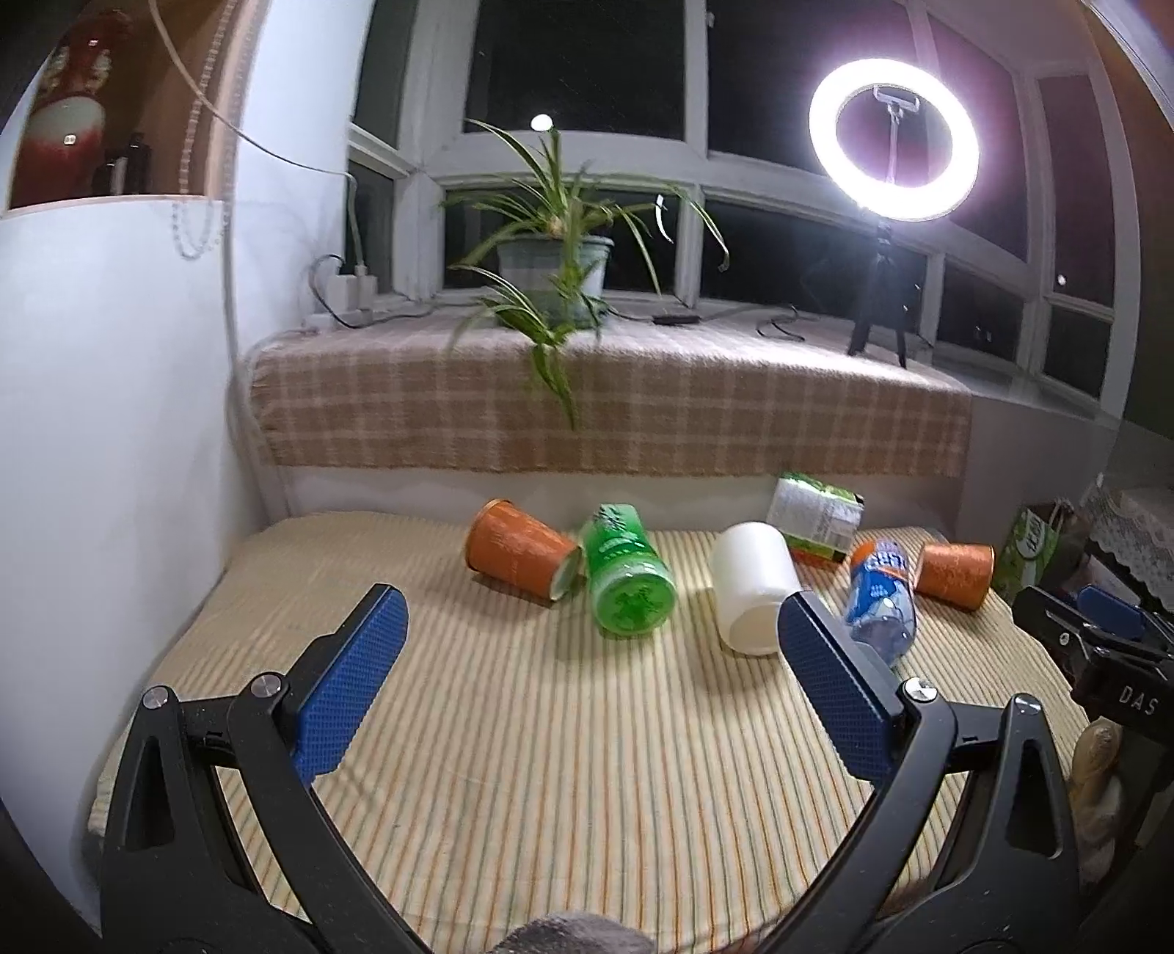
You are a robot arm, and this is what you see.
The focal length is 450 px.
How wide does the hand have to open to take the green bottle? Just about 5.9cm.
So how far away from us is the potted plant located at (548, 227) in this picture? Estimated at 45.0cm.
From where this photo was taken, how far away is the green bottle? 32.7cm or so.
